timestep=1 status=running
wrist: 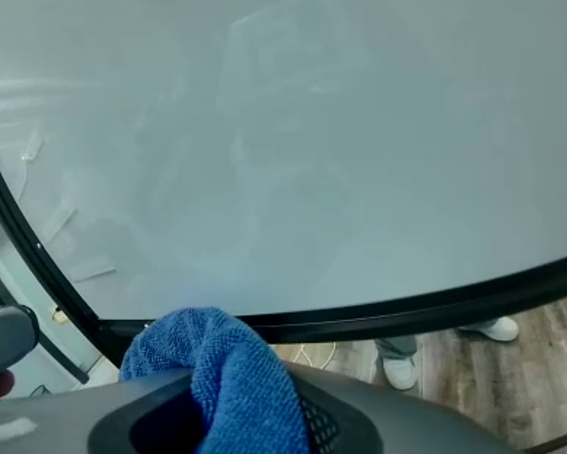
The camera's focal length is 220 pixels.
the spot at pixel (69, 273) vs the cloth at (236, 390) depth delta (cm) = 7.3
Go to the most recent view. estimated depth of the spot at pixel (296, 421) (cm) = 6.0
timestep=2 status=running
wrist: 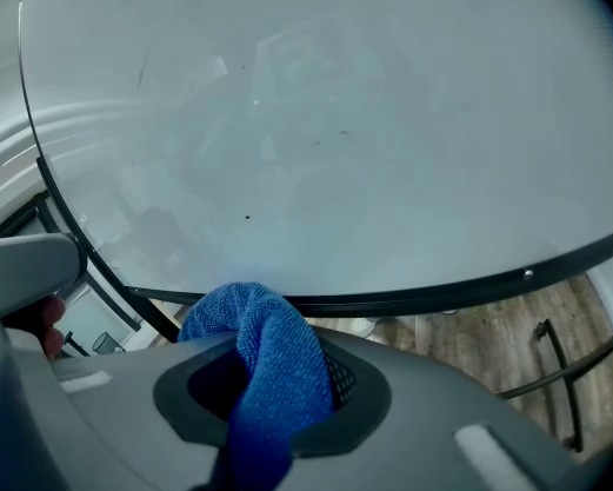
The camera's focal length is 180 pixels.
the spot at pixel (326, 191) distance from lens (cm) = 9.4
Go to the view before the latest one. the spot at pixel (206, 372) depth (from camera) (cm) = 6.9
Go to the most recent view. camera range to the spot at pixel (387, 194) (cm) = 8.9
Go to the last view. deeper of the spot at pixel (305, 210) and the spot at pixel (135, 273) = spot at pixel (135, 273)
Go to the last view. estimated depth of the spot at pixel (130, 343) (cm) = 111.5
